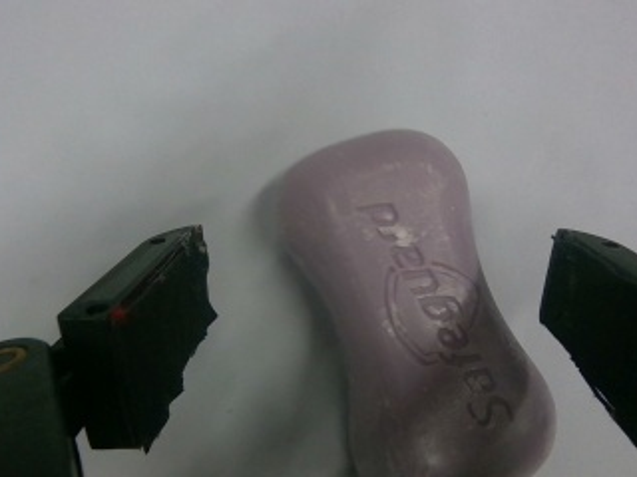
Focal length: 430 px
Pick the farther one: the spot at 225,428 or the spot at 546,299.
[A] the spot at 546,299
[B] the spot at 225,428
[B]
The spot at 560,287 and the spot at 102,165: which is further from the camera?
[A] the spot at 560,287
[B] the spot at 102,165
[B]
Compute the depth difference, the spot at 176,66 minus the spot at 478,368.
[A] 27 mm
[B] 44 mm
[B]
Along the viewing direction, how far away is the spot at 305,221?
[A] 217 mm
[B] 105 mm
[B]
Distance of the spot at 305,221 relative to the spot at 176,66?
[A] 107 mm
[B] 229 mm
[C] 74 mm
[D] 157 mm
[C]
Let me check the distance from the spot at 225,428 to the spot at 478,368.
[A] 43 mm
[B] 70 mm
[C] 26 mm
[B]
